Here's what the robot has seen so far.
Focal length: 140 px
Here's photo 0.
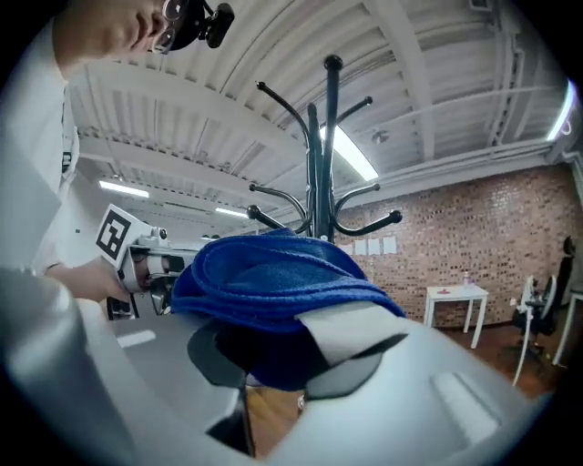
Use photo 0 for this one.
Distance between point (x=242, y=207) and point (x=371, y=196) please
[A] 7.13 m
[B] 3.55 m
B
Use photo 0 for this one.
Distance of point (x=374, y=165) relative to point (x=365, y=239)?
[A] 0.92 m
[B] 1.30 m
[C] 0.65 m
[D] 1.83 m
B
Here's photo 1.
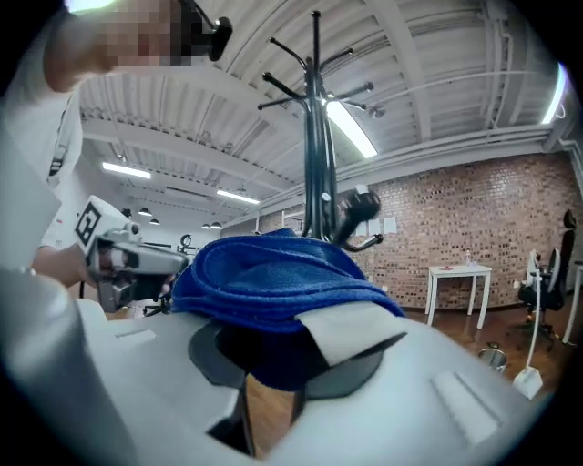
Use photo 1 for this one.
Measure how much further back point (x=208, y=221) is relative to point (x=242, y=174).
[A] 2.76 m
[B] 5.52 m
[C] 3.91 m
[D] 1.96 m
A
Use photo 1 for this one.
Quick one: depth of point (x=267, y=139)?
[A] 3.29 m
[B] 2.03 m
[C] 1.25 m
B
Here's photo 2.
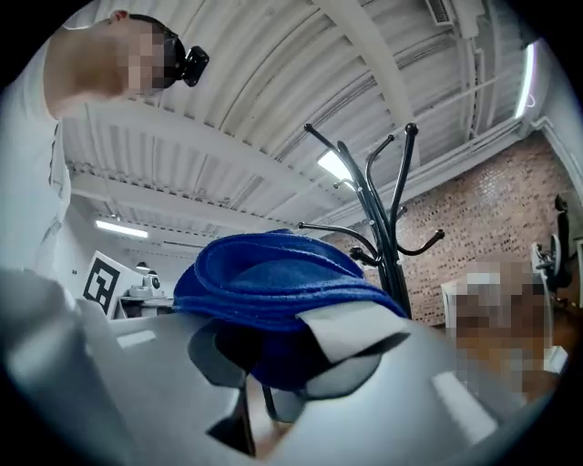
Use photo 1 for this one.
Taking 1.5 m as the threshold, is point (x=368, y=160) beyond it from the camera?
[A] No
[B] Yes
B
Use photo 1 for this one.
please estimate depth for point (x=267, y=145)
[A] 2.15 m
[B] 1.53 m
A
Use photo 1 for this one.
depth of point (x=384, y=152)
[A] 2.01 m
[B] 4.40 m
A
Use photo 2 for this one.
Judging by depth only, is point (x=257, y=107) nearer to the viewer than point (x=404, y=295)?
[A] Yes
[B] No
B
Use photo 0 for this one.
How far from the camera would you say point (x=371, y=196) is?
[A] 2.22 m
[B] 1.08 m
A
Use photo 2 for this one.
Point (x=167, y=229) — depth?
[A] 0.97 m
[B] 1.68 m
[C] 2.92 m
C
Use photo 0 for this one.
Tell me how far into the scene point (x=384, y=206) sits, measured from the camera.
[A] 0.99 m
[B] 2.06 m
B
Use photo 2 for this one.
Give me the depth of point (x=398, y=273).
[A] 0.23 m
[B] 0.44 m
A
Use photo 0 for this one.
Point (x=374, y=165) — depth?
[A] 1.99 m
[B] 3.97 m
A
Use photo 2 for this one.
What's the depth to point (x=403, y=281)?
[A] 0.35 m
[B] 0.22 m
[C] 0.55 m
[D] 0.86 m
B
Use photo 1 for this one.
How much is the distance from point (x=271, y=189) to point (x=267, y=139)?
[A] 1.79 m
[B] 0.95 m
A
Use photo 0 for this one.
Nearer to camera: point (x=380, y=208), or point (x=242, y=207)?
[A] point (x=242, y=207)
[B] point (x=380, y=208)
B
